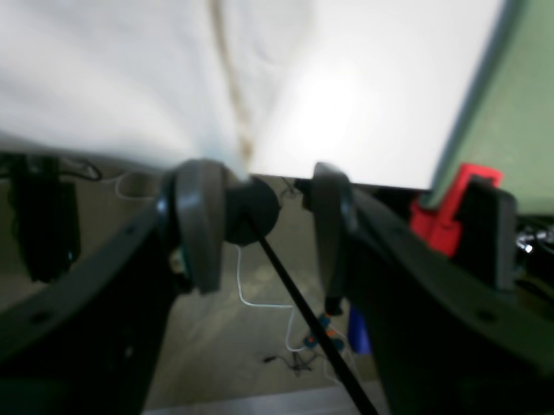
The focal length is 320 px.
**Compute the depth of the red clamp located at x=445, y=219 in camera coordinates.**
183 mm

**Compute the depth of the surface at x=550, y=210 in camera coordinates.**
230 mm

**Compute the depth of the surface at x=545, y=191 in camera coordinates.**
218 mm

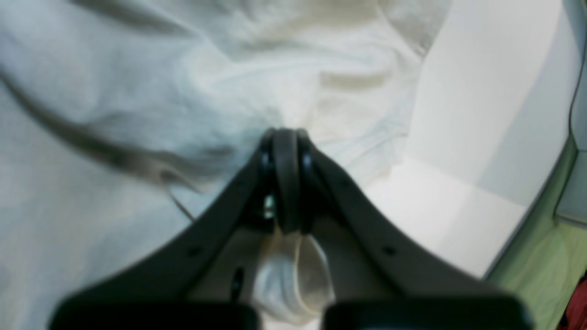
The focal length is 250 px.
**Compute the depth of the surface at x=140, y=38 in camera coordinates.**
111 mm

**Compute the depth of the t-shirt located at x=137, y=91 in camera coordinates.**
110 mm

**Compute the depth of the surface at x=48, y=162 in camera coordinates.**
104 mm

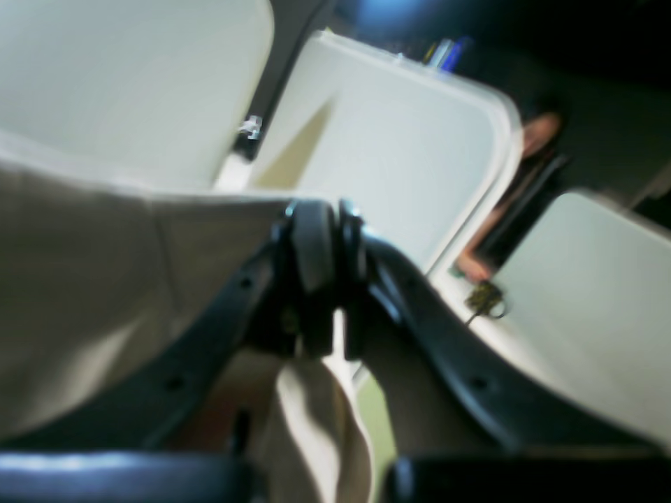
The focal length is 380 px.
**Compute the depth of the surface at x=435, y=168 in camera coordinates.**
381 mm

**Compute the depth of the surface at x=640, y=276 in camera coordinates.**
1023 mm

**Compute the depth of the surface at x=396, y=319 in camera coordinates.**
76 mm

